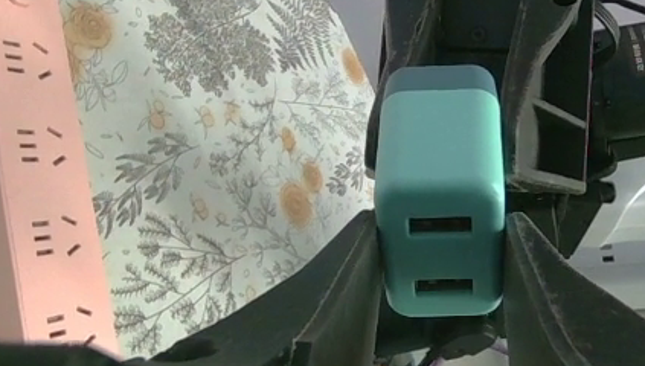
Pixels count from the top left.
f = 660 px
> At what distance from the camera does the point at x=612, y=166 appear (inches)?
12.6 in
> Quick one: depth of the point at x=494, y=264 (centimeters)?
13.2 cm
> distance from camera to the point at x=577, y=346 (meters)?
0.071 m
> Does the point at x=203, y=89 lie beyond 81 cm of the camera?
no
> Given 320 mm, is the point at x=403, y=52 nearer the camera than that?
yes
